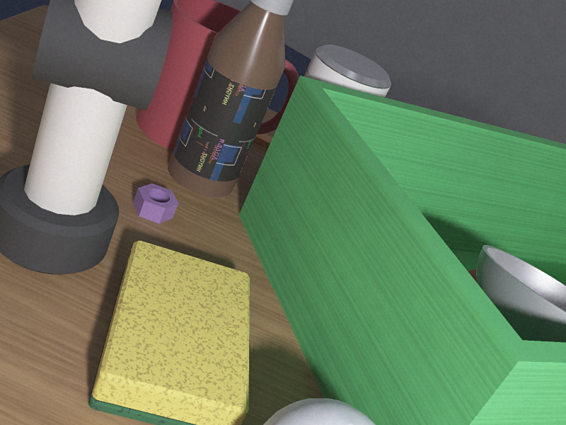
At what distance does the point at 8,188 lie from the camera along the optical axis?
1.276 feet

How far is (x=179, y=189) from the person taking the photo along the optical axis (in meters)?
0.53

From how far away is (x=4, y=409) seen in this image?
314mm

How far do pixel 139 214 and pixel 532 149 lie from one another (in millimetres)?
326

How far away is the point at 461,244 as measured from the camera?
622 millimetres

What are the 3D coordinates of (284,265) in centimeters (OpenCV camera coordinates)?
(0.1, 3.5, 46.1)

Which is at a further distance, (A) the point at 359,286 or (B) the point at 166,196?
(B) the point at 166,196

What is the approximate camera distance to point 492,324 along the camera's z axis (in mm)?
301

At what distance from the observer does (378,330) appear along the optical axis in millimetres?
366

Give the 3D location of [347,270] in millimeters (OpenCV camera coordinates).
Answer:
(37, 33, 398)

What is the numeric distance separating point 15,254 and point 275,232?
6.72 inches

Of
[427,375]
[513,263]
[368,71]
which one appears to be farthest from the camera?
[368,71]

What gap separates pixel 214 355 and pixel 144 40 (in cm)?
16.2

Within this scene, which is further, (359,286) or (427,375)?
(359,286)

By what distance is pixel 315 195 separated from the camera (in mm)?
439

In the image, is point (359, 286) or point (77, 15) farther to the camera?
point (359, 286)

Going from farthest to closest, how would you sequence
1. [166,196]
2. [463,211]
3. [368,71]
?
[463,211] → [368,71] → [166,196]

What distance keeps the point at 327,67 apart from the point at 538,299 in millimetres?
244

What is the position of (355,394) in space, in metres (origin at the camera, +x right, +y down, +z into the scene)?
(0.039, 0.098, 0.377)

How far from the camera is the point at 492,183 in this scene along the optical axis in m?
0.59

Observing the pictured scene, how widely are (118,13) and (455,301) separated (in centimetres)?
20.5

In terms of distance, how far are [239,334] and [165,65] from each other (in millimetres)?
261

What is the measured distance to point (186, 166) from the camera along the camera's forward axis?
52.8cm
